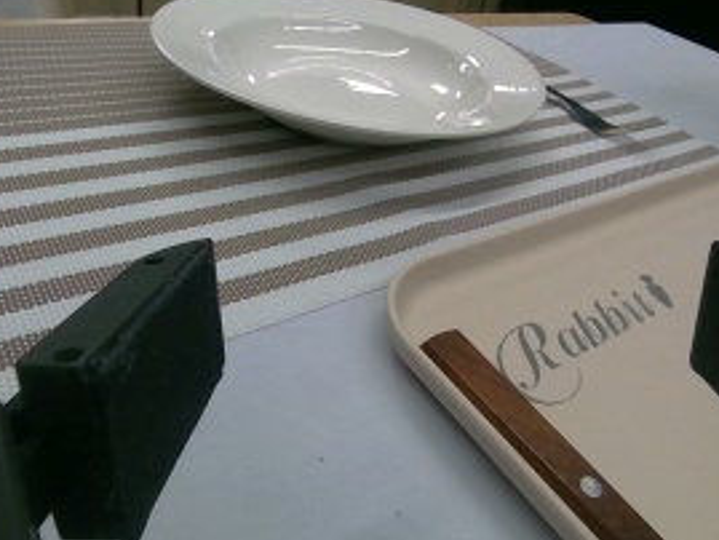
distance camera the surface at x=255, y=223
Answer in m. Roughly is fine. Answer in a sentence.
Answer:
The surface at x=255, y=223 lies at roughly 0.24 m from the camera.
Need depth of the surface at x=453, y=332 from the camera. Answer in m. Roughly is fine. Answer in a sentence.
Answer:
The depth of the surface at x=453, y=332 is 0.18 m.
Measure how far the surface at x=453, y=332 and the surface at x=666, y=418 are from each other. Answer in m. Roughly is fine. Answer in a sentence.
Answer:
Going straight from the surface at x=453, y=332 to the surface at x=666, y=418 covers 0.08 m.
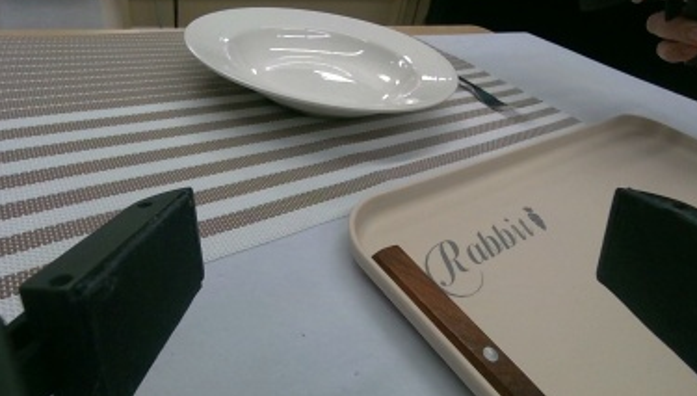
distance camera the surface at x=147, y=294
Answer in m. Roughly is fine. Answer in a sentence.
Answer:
The surface at x=147, y=294 lies at roughly 0.07 m from the camera.
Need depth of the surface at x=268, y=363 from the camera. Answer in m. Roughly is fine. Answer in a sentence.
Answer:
The depth of the surface at x=268, y=363 is 0.15 m.
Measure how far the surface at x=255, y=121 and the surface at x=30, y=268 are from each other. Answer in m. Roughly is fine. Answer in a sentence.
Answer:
Going straight from the surface at x=255, y=121 to the surface at x=30, y=268 covers 0.16 m.
